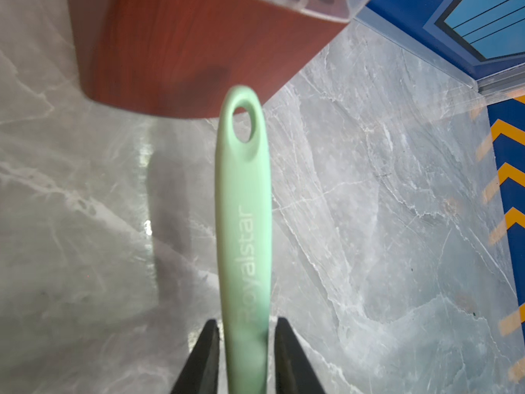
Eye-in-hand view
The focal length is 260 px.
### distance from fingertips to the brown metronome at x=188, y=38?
I estimate 0.10 m.

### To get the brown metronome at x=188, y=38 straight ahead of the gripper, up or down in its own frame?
Move up.

